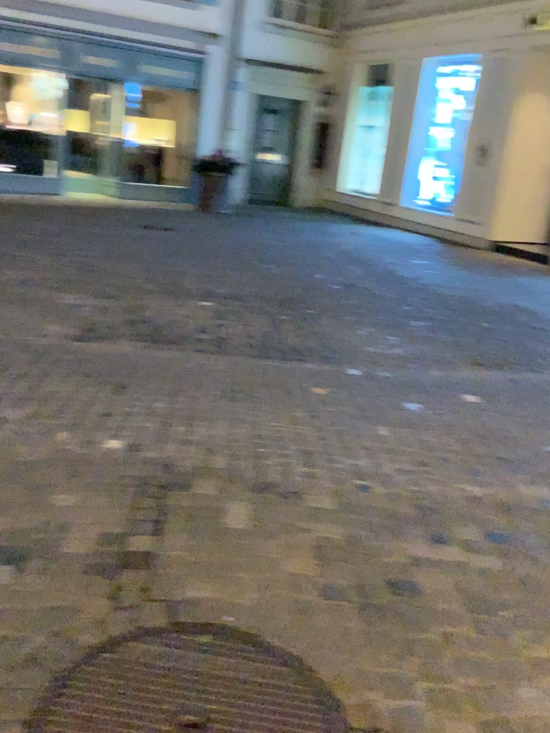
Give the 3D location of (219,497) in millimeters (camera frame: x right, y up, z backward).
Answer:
(-208, -487, -2869)

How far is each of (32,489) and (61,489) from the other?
3.9 inches

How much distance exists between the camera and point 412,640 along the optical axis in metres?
2.18

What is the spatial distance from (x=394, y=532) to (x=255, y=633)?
30.4 inches

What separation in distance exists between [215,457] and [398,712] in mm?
1474

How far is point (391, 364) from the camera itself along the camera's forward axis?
4.86 meters

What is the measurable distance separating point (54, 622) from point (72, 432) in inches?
50.6

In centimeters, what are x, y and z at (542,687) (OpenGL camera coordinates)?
(70, -84, -206)

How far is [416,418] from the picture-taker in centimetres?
390

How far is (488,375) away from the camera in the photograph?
482cm

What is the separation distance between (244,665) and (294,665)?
0.13 metres

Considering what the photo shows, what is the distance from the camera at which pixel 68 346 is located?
4.53m

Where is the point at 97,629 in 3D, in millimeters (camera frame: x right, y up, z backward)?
(-482, -713, -2099)

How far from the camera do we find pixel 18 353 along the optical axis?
169 inches

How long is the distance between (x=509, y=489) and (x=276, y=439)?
1.01 metres

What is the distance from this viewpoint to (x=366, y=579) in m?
2.44

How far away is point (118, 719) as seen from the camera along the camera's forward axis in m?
1.81

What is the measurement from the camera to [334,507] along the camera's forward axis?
9.42ft
